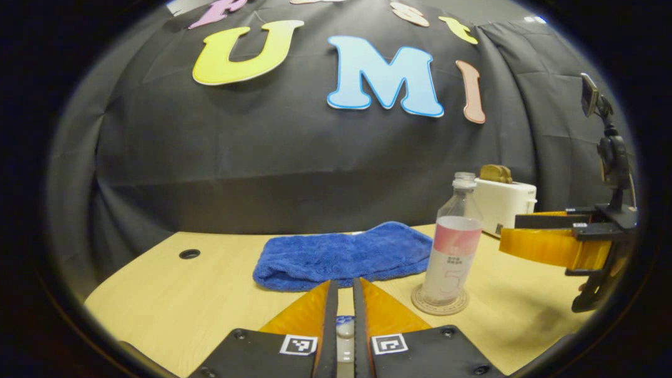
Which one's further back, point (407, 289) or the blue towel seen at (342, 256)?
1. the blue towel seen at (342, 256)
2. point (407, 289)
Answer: 1
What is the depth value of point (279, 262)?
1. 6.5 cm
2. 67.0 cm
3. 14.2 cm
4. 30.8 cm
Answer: 4
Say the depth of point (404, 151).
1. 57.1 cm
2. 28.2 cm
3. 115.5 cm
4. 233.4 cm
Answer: 1
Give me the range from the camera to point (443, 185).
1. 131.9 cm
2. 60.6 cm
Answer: 2
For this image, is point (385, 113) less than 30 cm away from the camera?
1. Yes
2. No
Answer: 2
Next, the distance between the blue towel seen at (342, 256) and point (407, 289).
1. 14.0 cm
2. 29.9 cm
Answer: 1
